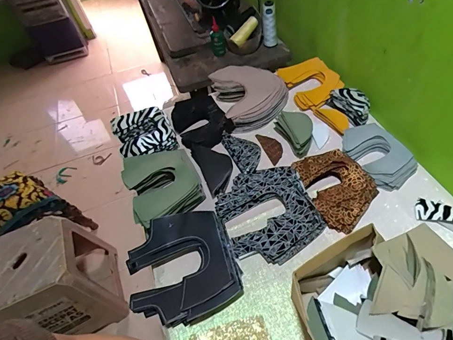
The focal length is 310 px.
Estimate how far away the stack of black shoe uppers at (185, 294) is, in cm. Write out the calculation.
Endpoints: (128, 269), (240, 269)
Actual size ≈ 20.7 cm
Apparent size = 240 - 128 = 112 px
Depth = focal length · actual size / apparent size = 310 · 20.7 / 112 = 57.3 cm
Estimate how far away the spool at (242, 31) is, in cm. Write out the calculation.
Endpoints: (257, 19), (234, 43)
Actual size ≈ 10.8 cm
Apparent size = √((257 - 234)² + (43 - 19)²) = 33 px
Depth = focal length · actual size / apparent size = 310 · 10.8 / 33 = 101.5 cm
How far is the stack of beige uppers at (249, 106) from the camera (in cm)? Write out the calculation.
Endpoints: (229, 65), (259, 128)
Actual size ≈ 18.7 cm
Apparent size = √((259 - 229)² + (128 - 65)²) = 70 px
Depth = focal length · actual size / apparent size = 310 · 18.7 / 70 = 82.8 cm
